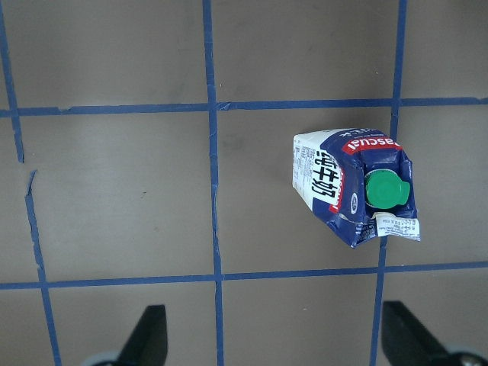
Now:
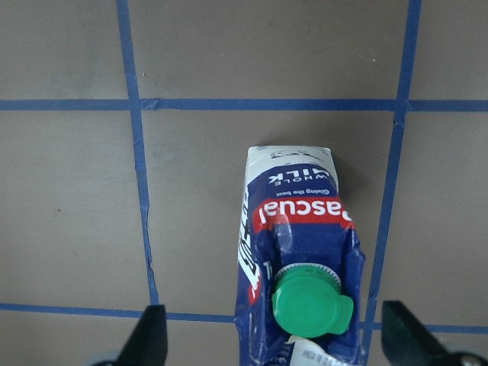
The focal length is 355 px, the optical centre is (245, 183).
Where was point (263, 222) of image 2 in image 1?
[354, 149]
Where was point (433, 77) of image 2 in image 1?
[414, 83]
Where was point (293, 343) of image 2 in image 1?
[375, 218]
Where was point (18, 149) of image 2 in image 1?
[117, 144]
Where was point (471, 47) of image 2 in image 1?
[436, 63]
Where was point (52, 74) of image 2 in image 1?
[151, 86]
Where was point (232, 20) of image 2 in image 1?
[284, 48]
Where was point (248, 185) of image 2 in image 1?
[319, 146]
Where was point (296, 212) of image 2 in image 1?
[370, 143]
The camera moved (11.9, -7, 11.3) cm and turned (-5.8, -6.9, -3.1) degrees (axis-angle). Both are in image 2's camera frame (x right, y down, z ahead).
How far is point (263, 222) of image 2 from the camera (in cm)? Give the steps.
In image 1: (354, 149)
Lens distortion: small
Corrected for the turn = (354, 149) rotated by (5.8, 6.9, 3.1) degrees = (408, 117)
Shift in x = 408 - 263 = 145 px
Pixels from centre = 408 - 245 = 163 px
Depth = (focal length × move right - pixels from centre × move ahead) / shift = (355 × 11.9 - 163 × 11.3) / 145 = (4224.5 - 1841.9) / 145 = 2382.6 / 145 = 16.4 cm
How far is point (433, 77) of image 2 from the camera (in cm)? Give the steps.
In image 1: (414, 83)
Lens distortion: small
Corrected for the turn = (414, 83) rotated by (5.8, 6.9, 3.1) degrees = (484, 46)
Shift in x = 484 - 433 = 51 px
Pixels from centre = 484 - 245 = 239 px
Depth = (focal length × move right - pixels from centre × move ahead) / shift = (355 × 11.9 - 239 × 11.3) / 51 = (4224.5 - 2700.7) / 51 = 1523.8 / 51 = 29.9 cm
